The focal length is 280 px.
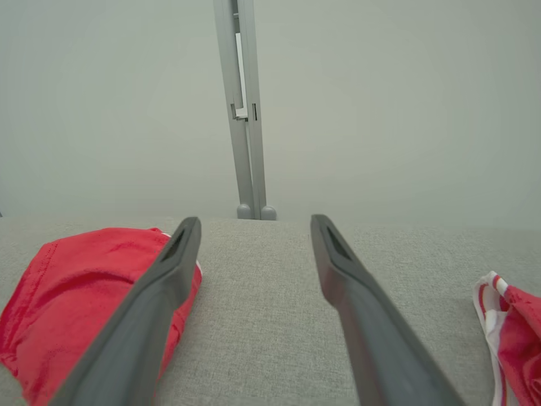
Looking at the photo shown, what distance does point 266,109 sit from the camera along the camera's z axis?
0.626m

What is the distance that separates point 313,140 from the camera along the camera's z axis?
64.2 centimetres

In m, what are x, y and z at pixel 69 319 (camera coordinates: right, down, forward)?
(-0.171, 0.100, 0.220)

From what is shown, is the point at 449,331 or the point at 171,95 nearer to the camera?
the point at 449,331

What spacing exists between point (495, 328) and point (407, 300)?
68 mm

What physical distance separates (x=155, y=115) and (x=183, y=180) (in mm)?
183

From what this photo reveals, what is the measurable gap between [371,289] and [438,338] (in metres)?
0.221

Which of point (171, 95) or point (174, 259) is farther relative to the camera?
point (171, 95)

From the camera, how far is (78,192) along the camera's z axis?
836mm

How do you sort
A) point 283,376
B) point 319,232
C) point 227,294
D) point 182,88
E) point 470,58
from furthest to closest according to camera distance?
point 182,88 > point 470,58 > point 227,294 > point 283,376 > point 319,232

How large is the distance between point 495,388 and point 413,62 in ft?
1.759

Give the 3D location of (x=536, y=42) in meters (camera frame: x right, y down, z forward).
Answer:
(0.465, -0.282, 0.498)

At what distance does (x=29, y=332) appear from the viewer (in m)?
0.211

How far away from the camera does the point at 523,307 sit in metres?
0.204

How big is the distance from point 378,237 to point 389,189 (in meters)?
0.318

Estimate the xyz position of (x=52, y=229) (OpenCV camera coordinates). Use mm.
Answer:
(-380, 46, 448)

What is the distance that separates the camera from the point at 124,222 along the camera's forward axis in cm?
46.0

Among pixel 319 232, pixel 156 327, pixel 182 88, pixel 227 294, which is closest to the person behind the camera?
pixel 156 327

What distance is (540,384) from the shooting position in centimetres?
17.4

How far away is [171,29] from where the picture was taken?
582mm

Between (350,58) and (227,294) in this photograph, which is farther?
(350,58)

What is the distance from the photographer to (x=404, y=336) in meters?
0.064

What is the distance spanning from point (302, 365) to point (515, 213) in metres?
0.666
